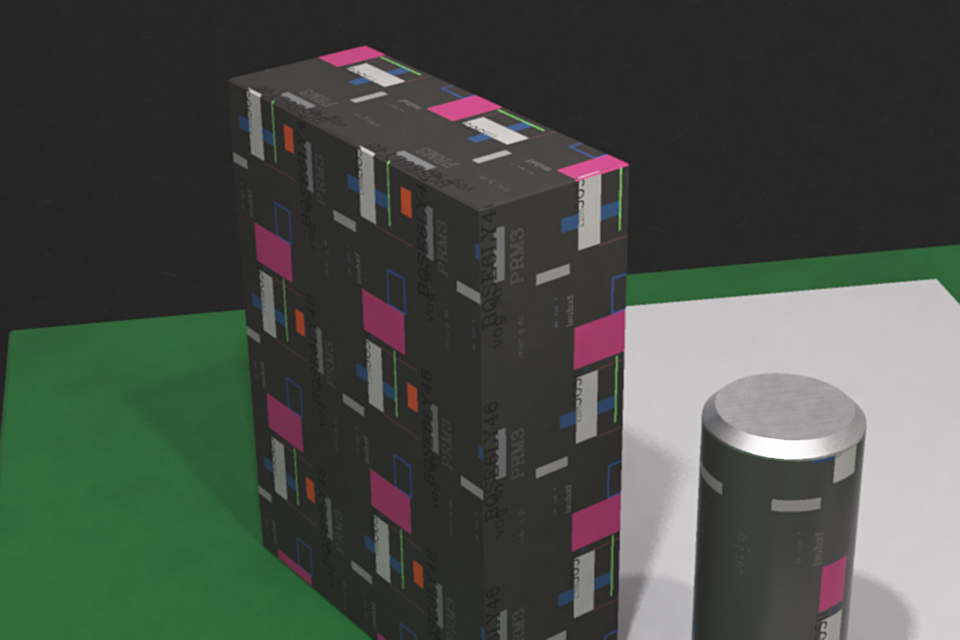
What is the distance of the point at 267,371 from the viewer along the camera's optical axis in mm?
738

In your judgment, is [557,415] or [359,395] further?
[359,395]

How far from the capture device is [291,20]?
3.792 m

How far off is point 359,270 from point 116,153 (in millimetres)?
2578

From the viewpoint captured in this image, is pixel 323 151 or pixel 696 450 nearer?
pixel 323 151

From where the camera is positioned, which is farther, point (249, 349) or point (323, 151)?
point (249, 349)

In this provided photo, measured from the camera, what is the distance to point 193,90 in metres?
3.430

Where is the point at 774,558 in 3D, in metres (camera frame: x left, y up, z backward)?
(-0.095, -0.077, -0.611)

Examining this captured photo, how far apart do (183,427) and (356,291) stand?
0.243 meters

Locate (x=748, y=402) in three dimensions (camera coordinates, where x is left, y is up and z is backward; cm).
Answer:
(-8.7, -2.7, -61.8)

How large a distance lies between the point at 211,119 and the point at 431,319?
2730mm

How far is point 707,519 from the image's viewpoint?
0.623 metres

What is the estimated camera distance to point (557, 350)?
629 mm

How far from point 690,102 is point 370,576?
2702 millimetres

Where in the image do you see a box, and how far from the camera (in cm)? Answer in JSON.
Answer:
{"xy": [432, 351], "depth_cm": 63.2}

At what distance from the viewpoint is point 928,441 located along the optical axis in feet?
2.813

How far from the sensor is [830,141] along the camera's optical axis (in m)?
3.167

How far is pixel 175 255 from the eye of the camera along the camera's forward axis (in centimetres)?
279.2
